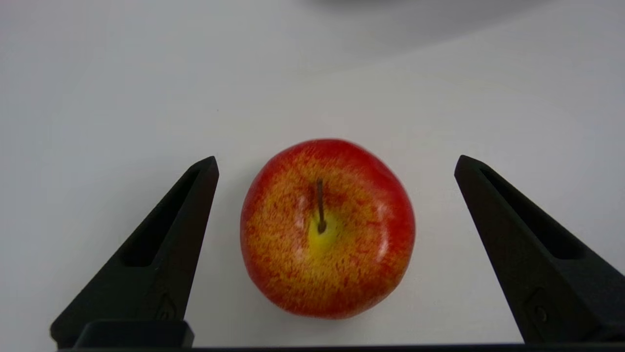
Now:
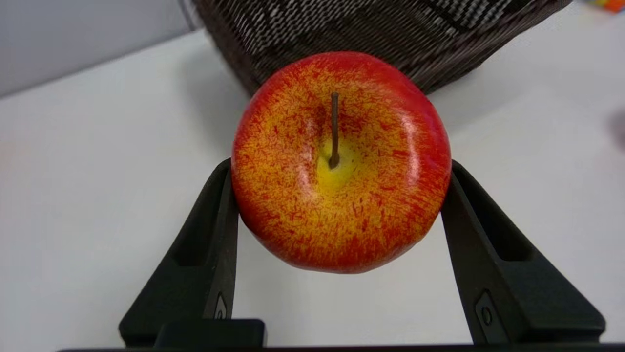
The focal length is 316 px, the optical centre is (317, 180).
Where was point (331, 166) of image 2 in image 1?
moved
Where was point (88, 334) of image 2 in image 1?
[129, 158]
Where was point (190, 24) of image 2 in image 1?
out of view
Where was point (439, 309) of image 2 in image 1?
[550, 190]
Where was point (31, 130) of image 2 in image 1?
out of view
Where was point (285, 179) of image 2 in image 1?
moved
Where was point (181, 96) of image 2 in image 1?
out of view
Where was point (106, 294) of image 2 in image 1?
[148, 120]
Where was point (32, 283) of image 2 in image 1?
[69, 99]
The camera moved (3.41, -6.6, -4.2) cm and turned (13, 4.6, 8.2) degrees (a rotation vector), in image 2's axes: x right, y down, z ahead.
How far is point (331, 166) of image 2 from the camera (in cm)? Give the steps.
Match in image 1: it moved, so can't triangulate
Depth ≈ 9.8 cm
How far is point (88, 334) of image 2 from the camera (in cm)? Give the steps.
Match in image 1: (129, 158)
Lens distortion: small
Without the rotation = (129, 158) rotated by (-13, -4.6, -8.2) degrees = (92, 262)
Parallax in y = 262 − 334 = -72 px
Pixels from centre = 262 − 180 = 82 px
Depth = (focal length × move down − pixels from centre × move ahead) ÷ parallax = (316 × (-6.6) − 82 × (-4.2)) ÷ (-72) = (-2085.6 − (-344.4)) ÷ (-72) = -1741.2 ÷ (-72) = 24.2 cm
